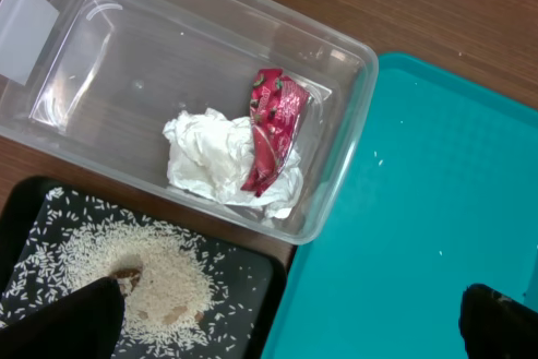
How far do the arm's fingertips sit from the teal tray at x=449, y=219? Answer in cm.
=> 37.3 cm, roughly.
is the gripper right of the black tray at x=26, y=207
Write 1 for yes and 0 for no.
=> 1
In gripper-forward terms, how far away is the black tray at x=26, y=207 from the tips? Answer in cm.
=> 22.9 cm more.
